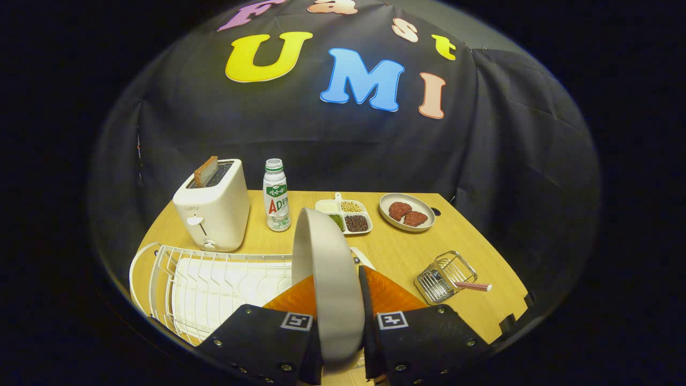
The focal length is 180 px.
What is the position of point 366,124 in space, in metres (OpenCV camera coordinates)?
(0.079, -0.354, 0.656)

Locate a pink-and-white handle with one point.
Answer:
(474, 286)

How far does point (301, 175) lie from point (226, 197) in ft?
1.42

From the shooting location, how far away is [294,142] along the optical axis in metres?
0.60

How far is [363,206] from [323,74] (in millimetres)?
573

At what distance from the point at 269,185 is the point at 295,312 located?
300mm

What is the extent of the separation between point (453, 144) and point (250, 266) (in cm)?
108.1

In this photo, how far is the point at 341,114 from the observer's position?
0.60m

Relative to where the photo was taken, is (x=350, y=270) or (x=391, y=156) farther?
(x=391, y=156)

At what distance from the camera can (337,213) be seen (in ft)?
1.58

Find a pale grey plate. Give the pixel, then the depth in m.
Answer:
[328, 268], 0.089 m

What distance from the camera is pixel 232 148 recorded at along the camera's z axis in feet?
1.71

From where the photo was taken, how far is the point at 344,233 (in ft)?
1.36

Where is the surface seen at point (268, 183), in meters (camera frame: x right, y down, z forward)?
(-0.157, -0.039, 0.322)

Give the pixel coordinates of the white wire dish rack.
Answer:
[214,278]

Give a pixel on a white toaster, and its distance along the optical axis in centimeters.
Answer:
[214,206], 23.6 centimeters

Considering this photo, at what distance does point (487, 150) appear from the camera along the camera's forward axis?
0.70 metres

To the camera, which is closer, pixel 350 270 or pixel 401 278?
pixel 350 270

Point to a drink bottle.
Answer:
(276,195)

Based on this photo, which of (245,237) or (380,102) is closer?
(245,237)

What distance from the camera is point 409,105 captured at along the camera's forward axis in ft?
2.15

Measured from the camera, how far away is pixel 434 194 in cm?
74.5

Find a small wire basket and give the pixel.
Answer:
[444,275]
